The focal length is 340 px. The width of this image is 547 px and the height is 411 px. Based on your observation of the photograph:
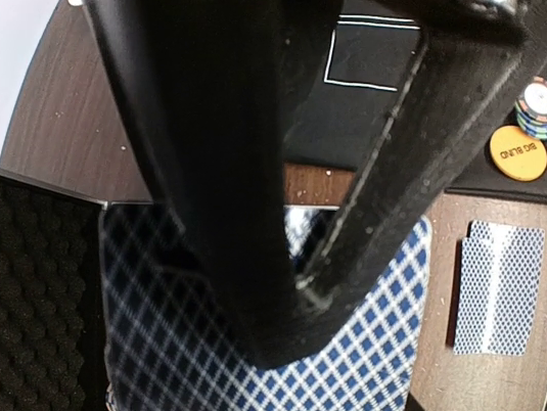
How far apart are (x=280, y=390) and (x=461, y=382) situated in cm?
22.5

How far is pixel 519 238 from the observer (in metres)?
0.21

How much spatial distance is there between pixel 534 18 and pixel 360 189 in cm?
3.5

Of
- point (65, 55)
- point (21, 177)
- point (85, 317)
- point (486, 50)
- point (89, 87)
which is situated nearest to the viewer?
point (486, 50)

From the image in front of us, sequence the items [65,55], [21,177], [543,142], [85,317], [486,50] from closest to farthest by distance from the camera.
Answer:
[486,50] < [21,177] < [543,142] < [85,317] < [65,55]

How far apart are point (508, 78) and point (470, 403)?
26.0 centimetres

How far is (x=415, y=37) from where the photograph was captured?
0.854ft

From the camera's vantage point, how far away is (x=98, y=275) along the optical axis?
0.27m

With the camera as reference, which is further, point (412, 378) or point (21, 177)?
point (412, 378)

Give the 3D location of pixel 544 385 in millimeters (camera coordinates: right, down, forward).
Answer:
(208, 140, 182)

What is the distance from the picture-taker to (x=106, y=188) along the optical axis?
12.99 inches

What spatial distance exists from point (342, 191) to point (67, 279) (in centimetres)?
23.4

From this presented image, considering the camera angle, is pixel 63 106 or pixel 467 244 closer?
pixel 467 244

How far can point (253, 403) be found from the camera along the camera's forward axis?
0.183 ft

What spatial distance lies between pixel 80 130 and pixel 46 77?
0.522ft

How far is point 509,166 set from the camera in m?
0.21

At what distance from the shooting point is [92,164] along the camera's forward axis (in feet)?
1.13

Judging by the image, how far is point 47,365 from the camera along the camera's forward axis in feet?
0.69

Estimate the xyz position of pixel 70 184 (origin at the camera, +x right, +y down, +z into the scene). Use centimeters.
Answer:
(-23.5, -2.5, 35.0)

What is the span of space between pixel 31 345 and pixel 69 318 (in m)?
0.05

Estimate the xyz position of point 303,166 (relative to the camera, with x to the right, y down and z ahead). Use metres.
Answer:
(0.024, -0.031, 0.272)

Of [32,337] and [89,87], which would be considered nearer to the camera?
[32,337]

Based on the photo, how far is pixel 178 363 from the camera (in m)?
0.05
